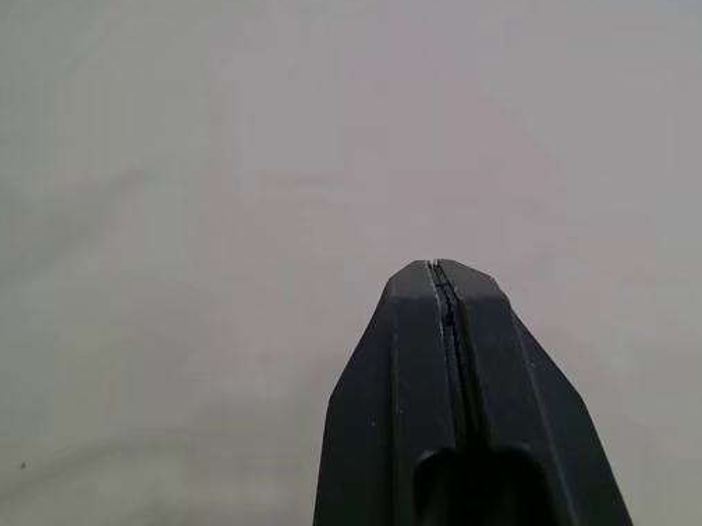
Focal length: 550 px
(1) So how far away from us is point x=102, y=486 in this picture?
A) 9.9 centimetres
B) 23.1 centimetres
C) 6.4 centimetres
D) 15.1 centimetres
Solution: D
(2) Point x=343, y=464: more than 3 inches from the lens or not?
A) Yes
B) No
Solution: B
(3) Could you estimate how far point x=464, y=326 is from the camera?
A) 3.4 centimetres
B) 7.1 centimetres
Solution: B
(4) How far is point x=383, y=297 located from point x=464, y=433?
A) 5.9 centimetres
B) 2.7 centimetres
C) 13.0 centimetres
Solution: B
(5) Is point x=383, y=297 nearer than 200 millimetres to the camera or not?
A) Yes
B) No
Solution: A
